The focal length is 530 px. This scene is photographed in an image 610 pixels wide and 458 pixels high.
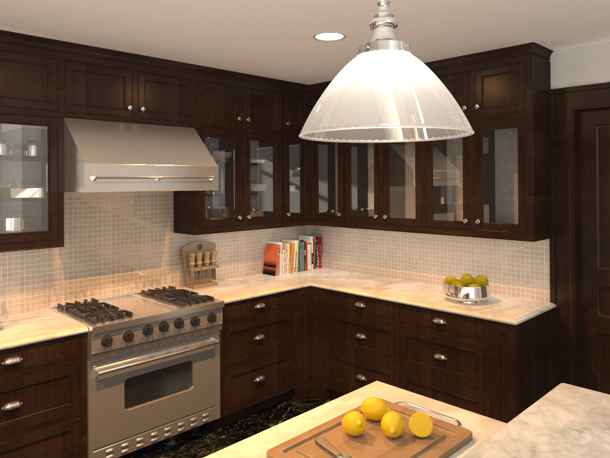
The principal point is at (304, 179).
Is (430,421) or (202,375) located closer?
(430,421)

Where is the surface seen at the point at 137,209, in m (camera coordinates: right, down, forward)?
(-1.23, 0.22, 3.87)

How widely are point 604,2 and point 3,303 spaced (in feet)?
11.6

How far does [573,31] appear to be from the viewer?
3.06 meters

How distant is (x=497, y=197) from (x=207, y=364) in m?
2.24

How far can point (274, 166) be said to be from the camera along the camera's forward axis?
4432 millimetres

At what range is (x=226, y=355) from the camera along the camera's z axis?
3.69m

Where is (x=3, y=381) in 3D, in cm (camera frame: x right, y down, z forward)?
(-155, 104, 270)

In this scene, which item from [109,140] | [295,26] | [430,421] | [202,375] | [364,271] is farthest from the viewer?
[364,271]

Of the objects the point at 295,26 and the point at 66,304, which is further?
the point at 66,304

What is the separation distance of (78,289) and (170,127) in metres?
1.27

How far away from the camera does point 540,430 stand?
4.36 ft

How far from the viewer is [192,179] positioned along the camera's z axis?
3513 mm

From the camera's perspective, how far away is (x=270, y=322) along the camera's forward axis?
13.1 ft

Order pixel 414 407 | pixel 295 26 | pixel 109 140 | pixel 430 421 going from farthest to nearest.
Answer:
pixel 109 140, pixel 295 26, pixel 414 407, pixel 430 421

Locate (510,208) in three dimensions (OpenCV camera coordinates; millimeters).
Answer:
(1339, 190, 3422)

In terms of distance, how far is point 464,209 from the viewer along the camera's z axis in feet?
12.0

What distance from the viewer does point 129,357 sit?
10.4 feet

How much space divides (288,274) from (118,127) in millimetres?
2022

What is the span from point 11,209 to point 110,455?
1.54m

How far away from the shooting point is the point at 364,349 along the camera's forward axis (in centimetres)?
389

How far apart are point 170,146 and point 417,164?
1793 mm

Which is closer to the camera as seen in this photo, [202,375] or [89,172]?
[89,172]
